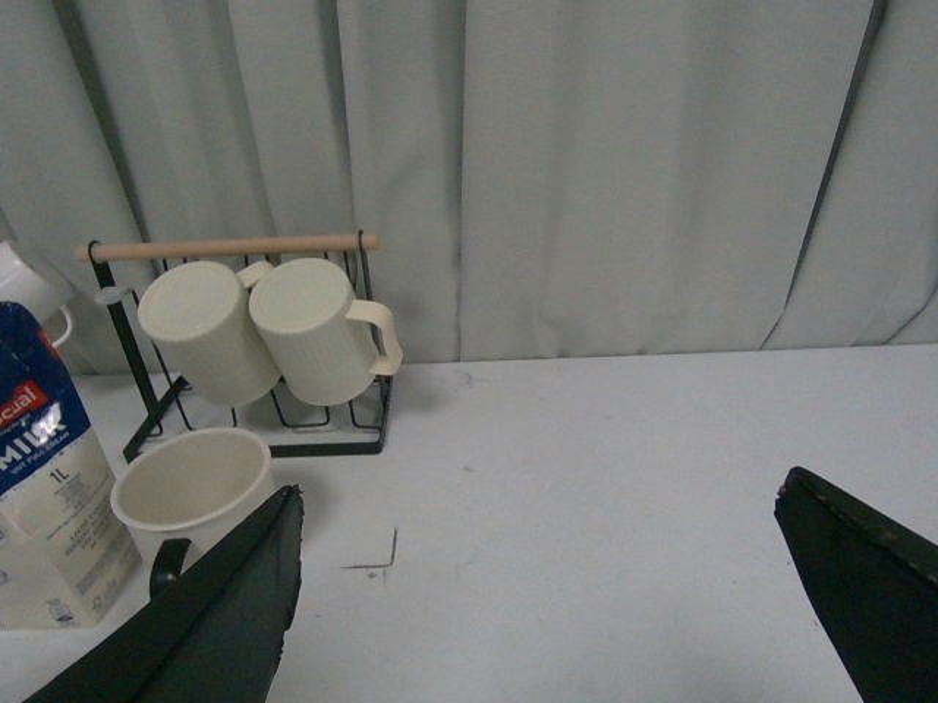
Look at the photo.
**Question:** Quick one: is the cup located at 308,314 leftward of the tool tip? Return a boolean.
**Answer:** true

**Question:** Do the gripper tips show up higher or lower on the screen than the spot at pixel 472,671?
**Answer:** higher

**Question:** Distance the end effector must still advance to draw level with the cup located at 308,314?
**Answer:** around 11.7in

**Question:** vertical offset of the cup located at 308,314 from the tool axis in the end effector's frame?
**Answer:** 4.3in down

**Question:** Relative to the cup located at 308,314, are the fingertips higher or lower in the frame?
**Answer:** lower

